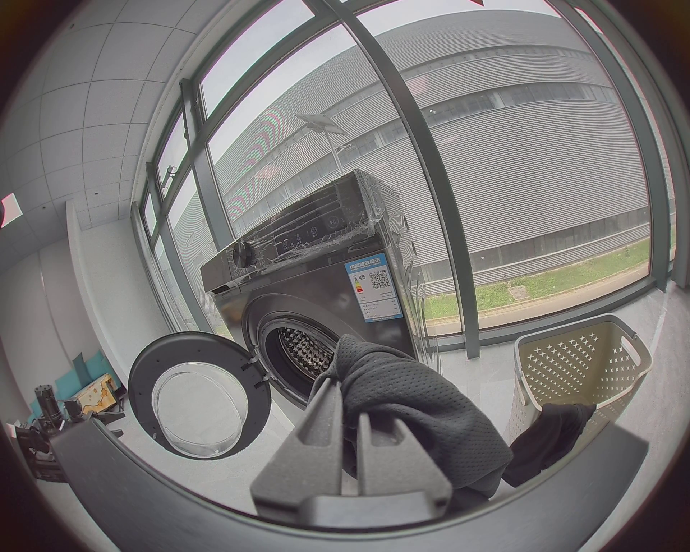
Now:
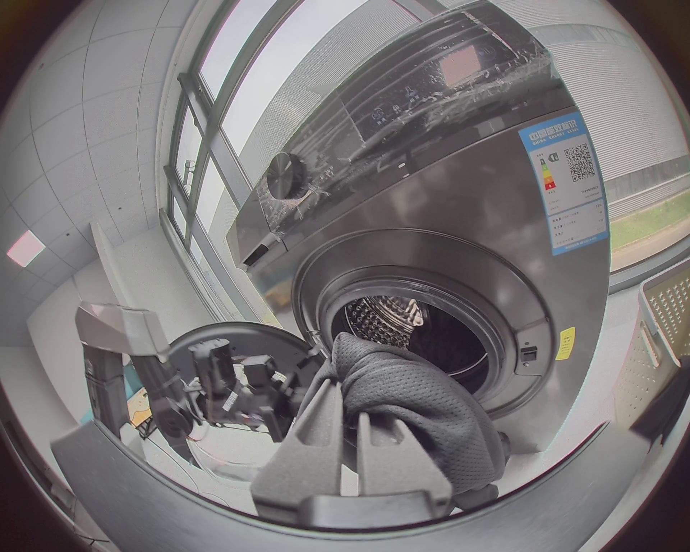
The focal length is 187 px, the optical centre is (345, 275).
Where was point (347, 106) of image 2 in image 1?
[274, 232]
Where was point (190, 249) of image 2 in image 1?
[154, 248]
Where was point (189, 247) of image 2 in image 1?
[154, 246]
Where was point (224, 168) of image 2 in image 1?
[201, 183]
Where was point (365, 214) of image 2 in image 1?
[280, 286]
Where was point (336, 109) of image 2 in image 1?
[269, 230]
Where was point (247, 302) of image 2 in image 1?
[201, 309]
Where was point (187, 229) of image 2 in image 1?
[155, 228]
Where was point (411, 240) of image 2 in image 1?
[301, 303]
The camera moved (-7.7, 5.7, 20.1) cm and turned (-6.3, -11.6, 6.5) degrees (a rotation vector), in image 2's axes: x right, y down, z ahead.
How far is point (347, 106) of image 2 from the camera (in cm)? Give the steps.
Match in image 1: (274, 232)
Lens distortion: too large to triangulate
Depth by eye ≈ 14.2 cm
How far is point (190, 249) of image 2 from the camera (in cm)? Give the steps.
Match in image 1: (154, 248)
Lens distortion: too large to triangulate
Depth by eye ≈ 293.7 cm
